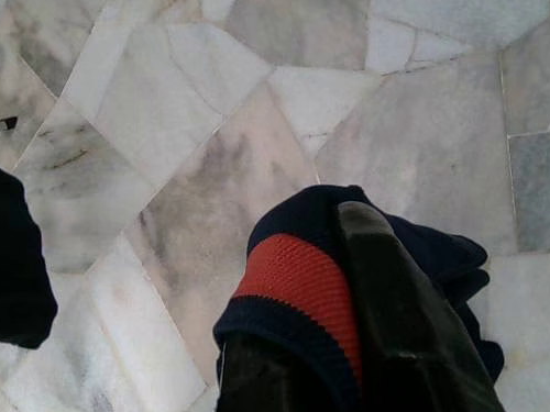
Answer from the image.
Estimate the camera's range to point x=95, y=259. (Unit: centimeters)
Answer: Close to 82.7 centimeters.
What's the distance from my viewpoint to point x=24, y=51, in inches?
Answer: Around 40.3 inches.
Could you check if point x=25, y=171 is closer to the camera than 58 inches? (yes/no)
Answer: yes
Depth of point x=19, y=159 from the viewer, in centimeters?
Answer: Around 94.8 centimeters.
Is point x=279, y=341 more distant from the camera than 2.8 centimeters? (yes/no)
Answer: yes
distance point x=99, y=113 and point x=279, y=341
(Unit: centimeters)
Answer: ~95.3 centimeters
